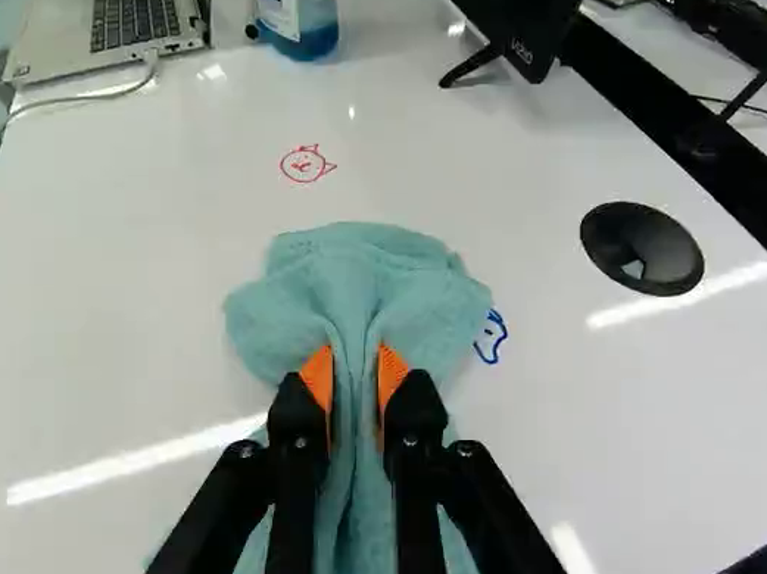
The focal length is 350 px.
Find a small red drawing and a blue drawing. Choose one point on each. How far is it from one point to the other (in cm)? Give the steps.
Small red drawing: pixel (302, 165), depth ≈ 31.7 cm
Blue drawing: pixel (486, 349), depth ≈ 23.1 cm
Difference across the image ≈ 20.3 cm
Depth difference = 31.7 − 23.1 = 8.6 cm
Total distance = √(difference across the image² + depth difference²) = √(20.3² + 8.6²) = 22.0 cm
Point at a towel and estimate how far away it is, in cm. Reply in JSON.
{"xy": [345, 286], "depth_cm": 21.4}
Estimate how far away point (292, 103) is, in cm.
36.1
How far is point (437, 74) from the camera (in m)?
0.39
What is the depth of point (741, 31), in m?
0.38
